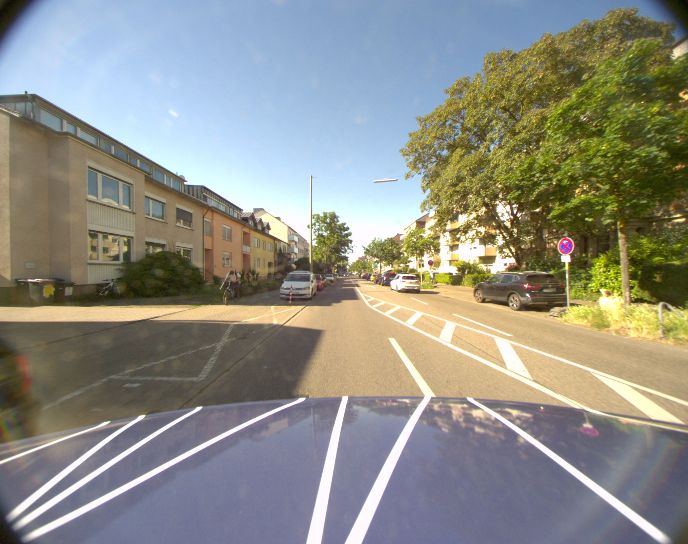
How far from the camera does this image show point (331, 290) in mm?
22132

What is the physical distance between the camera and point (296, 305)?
12.6 m

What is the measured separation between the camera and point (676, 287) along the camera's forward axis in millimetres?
8440

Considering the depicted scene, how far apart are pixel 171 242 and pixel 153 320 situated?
13.5 meters

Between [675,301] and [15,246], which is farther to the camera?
[15,246]

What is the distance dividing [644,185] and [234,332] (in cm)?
1116

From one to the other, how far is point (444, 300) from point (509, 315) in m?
4.96

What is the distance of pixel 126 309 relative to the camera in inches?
406

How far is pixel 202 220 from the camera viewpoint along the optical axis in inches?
909

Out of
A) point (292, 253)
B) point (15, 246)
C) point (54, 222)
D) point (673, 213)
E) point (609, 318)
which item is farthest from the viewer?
point (292, 253)

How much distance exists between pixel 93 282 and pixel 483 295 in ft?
64.1

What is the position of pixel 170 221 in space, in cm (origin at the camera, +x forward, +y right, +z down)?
(1893, -1332, -392)

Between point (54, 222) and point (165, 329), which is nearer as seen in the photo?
point (165, 329)

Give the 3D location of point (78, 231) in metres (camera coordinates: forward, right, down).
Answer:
(11.57, -12.46, -1.91)

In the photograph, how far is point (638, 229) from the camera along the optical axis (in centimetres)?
1561

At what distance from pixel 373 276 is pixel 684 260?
34306mm

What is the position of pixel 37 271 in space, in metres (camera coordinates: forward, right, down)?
(10.82, -13.46, -0.02)

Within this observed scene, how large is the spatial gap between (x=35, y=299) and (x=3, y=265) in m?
2.03

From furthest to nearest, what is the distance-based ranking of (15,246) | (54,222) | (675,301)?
1. (54,222)
2. (15,246)
3. (675,301)

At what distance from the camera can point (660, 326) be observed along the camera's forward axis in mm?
5660

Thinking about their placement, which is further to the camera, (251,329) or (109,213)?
(109,213)

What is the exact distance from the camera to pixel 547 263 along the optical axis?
1413 centimetres

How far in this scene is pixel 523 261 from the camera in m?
15.9
